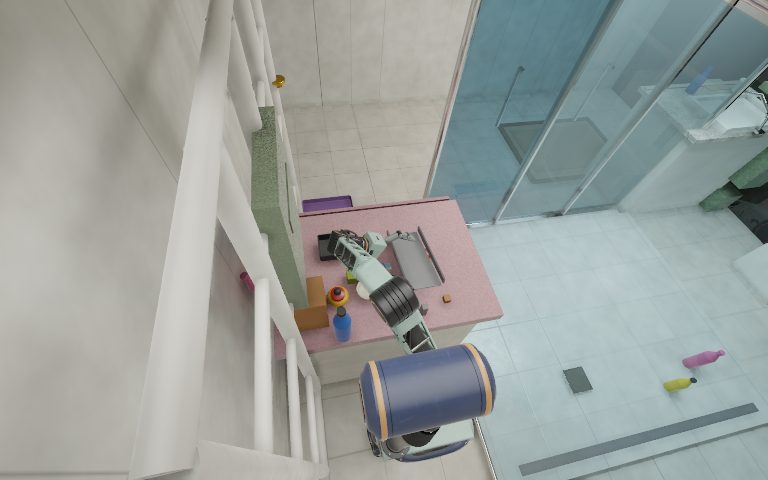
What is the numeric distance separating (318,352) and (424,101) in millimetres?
3146

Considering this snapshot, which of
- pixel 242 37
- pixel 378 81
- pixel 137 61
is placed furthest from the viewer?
pixel 378 81

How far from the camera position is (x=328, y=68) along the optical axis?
322.3cm

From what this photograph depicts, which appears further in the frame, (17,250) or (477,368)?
(477,368)

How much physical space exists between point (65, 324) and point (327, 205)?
7.844 feet

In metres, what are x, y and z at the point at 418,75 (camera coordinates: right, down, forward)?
(0.354, -1.686, 3.473)

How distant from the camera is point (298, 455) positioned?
0.89m

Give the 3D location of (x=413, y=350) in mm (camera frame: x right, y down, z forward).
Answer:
(72, 269, 823)

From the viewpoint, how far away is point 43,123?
43.6 cm

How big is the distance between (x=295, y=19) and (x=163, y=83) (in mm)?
2482

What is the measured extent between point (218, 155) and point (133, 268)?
31.0 cm

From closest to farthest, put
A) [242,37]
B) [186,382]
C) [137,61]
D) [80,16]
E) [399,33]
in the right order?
1. [186,382]
2. [80,16]
3. [137,61]
4. [242,37]
5. [399,33]

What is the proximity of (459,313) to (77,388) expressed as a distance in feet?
4.09

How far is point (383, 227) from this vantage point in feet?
5.50

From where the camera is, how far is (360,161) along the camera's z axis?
10.210ft

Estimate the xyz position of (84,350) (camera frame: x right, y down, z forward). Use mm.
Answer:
(-402, 148, 455)

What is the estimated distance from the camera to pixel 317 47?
304.5cm

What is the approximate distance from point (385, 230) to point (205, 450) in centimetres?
140.9

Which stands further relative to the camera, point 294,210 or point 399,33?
point 399,33

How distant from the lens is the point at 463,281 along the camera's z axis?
1.54 m

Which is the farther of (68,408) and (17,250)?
(68,408)

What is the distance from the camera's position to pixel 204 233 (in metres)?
0.37

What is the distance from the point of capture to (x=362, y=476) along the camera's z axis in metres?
1.78
